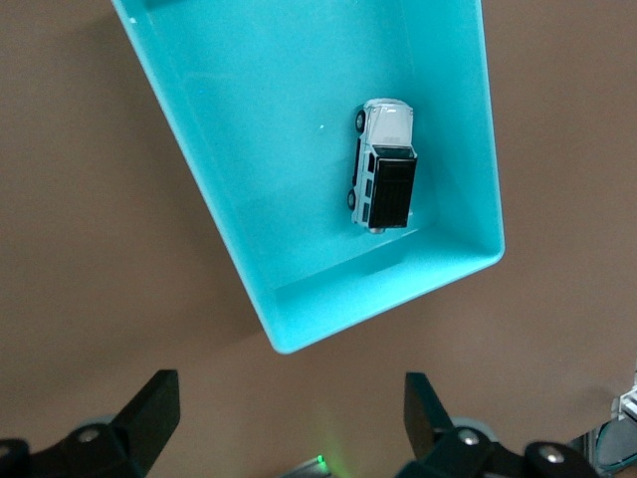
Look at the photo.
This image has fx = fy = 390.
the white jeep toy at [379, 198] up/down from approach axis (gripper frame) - up 7.5 cm
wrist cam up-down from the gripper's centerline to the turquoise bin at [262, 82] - up 18.2 cm
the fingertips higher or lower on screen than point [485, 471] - higher
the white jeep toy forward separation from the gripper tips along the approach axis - 21.8 cm
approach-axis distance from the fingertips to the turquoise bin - 21.3 cm
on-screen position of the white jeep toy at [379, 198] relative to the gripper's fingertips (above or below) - above
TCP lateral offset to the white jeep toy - right 7.0 cm
